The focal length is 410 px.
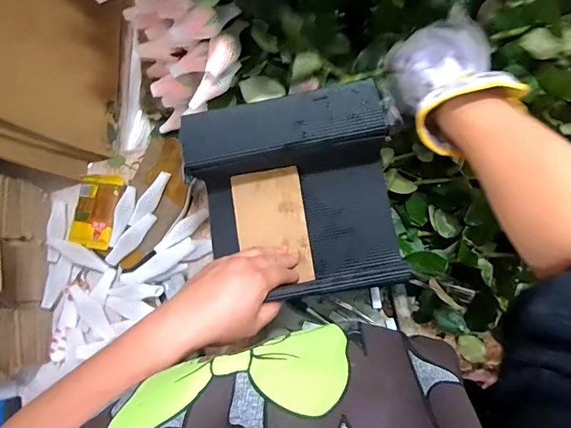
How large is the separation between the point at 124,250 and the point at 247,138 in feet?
0.97

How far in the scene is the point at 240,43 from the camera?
503 millimetres

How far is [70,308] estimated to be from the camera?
60.9 centimetres

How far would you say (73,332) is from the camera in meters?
0.61

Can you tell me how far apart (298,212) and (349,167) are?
8.4cm

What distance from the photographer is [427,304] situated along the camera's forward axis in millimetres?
557

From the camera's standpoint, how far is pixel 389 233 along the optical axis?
17.65 inches

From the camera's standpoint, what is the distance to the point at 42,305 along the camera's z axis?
60.8cm

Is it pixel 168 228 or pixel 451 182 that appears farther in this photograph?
pixel 168 228

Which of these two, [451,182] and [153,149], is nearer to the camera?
[451,182]

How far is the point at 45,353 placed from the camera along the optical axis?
0.61 metres

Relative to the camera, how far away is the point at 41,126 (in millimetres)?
531

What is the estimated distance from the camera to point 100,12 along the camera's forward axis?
655 millimetres

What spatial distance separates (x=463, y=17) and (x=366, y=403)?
414 millimetres

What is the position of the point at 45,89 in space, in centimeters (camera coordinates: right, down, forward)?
(-28.6, -15.0, 50.6)

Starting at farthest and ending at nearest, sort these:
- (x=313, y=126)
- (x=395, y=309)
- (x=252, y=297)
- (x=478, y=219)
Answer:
(x=395, y=309), (x=478, y=219), (x=313, y=126), (x=252, y=297)

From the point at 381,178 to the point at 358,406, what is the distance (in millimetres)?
301

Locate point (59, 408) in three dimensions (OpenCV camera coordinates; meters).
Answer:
(-0.172, 0.148, 0.331)

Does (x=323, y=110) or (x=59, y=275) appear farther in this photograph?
(x=59, y=275)

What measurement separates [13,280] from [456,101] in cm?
59.1

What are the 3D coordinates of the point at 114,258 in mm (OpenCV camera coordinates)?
(-246, 63, 615)

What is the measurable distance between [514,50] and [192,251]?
494 millimetres

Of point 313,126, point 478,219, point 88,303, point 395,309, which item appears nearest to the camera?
point 313,126
